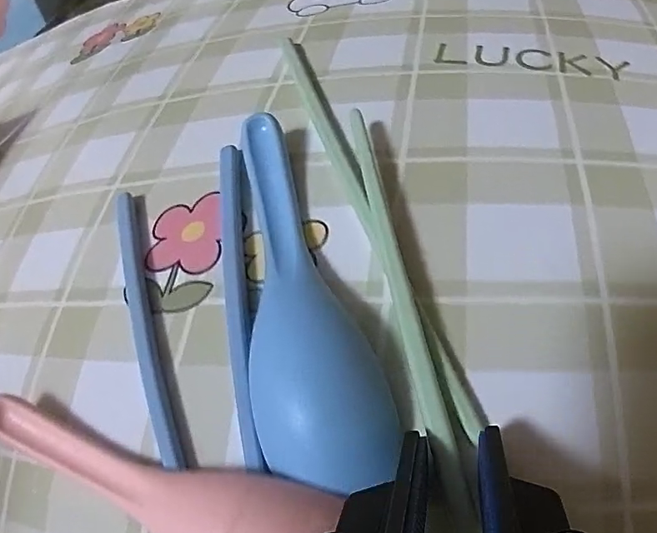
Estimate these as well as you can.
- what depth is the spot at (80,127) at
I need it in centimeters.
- The depth is 27.2 cm.
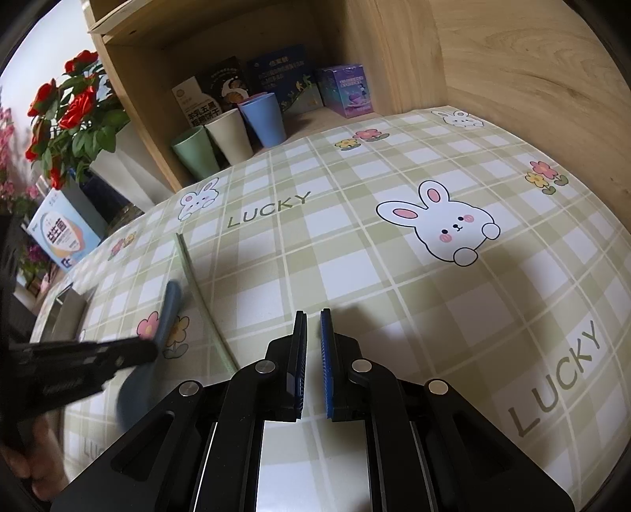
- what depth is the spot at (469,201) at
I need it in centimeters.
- The depth is 17.0 cm.
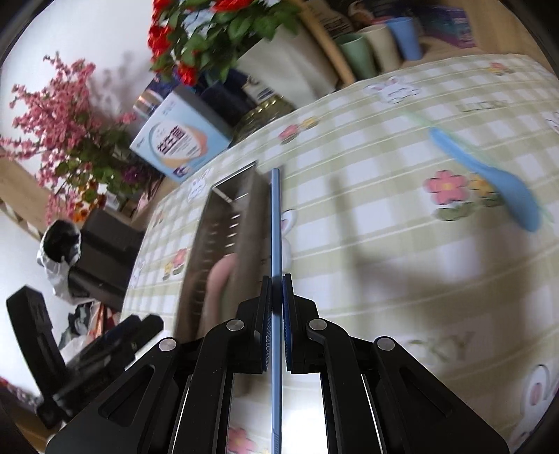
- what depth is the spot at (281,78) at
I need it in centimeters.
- The depth is 34.3 cm.
